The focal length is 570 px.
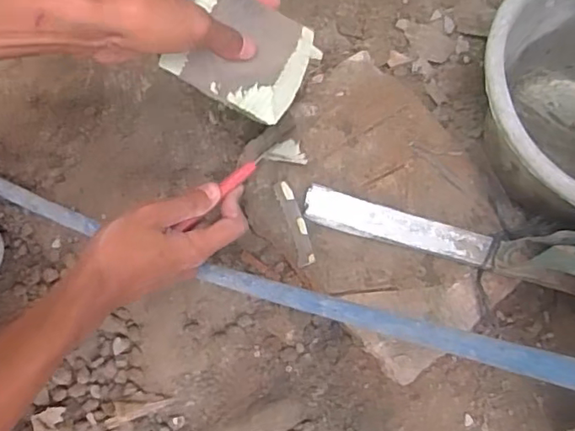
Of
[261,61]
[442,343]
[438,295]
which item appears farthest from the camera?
[438,295]

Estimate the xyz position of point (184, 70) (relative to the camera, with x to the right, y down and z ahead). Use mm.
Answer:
(-79, -111, 436)

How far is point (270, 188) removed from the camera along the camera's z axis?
0.536m

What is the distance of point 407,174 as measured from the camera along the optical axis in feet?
1.822

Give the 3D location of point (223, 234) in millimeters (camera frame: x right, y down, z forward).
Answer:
(-54, 16, 485)

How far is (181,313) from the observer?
0.592 m

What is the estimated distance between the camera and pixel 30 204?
1.948ft

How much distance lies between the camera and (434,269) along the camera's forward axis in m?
0.540

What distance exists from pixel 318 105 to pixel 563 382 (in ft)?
1.083

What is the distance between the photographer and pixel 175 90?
625 millimetres

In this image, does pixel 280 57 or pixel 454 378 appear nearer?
pixel 280 57

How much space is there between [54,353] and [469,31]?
534 millimetres

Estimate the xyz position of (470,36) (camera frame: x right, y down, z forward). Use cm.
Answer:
(20.6, -20.1, 64.0)

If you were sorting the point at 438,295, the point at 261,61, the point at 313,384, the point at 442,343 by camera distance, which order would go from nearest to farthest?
the point at 442,343, the point at 261,61, the point at 438,295, the point at 313,384

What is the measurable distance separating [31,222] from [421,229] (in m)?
0.417

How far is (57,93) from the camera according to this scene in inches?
24.58

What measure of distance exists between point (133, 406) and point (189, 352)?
74 mm

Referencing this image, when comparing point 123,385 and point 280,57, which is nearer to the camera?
point 280,57

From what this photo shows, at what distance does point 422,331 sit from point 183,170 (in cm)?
32.1

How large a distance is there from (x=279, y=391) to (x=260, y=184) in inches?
8.49

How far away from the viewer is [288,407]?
580 mm

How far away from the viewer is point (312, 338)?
0.587 metres

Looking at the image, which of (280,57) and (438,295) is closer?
(280,57)
